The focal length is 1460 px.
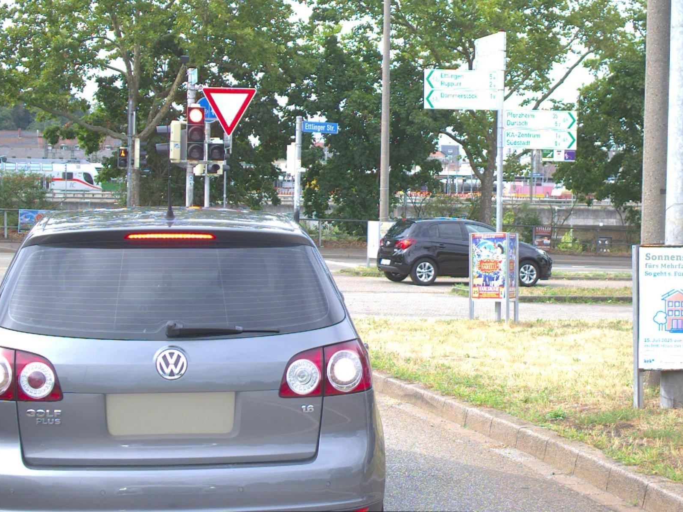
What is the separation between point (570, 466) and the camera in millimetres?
8770

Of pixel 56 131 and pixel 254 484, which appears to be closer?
pixel 254 484

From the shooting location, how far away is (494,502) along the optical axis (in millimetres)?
7961

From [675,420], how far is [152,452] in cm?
538

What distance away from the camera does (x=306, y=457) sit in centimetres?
546

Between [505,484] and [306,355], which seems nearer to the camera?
[306,355]

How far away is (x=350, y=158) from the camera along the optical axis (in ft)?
155

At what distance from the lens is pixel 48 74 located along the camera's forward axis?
146 feet

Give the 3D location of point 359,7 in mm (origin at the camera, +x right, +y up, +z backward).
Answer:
(557, 7670, -45342)

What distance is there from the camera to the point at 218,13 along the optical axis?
138 ft

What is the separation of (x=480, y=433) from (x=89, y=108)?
117 feet

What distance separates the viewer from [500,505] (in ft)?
25.7

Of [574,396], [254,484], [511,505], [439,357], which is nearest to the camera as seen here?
[254,484]

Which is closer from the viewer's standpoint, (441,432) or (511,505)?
(511,505)

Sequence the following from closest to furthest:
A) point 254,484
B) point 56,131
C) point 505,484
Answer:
point 254,484 → point 505,484 → point 56,131

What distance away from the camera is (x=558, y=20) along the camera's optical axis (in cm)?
4611

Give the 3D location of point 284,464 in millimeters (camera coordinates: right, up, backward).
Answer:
(-211, -768, -5421)

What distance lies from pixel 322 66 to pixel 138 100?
5792 millimetres

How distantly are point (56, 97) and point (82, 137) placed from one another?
476 cm

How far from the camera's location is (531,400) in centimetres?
1105

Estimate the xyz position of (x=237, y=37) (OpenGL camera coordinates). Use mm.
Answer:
(-2989, 6263, -42150)

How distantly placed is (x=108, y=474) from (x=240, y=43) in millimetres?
42971

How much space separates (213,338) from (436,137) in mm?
41987
